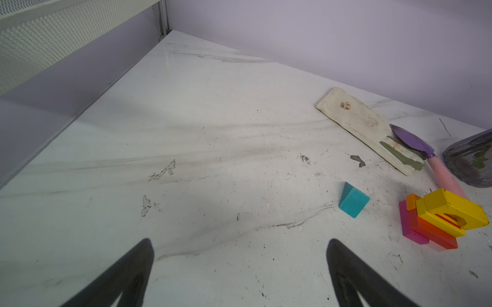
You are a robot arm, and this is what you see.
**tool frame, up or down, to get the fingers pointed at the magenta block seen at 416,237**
down

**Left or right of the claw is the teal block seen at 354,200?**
right

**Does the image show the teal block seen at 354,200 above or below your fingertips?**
above

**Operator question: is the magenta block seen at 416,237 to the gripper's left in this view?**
nope

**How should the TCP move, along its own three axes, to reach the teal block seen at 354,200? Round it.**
right: 0.19 m, down: 0.11 m, forward: 0.16 m

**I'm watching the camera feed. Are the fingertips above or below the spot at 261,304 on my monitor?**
above

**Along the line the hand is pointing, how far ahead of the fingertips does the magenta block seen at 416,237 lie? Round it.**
0.12 m

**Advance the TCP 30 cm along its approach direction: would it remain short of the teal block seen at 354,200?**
nope

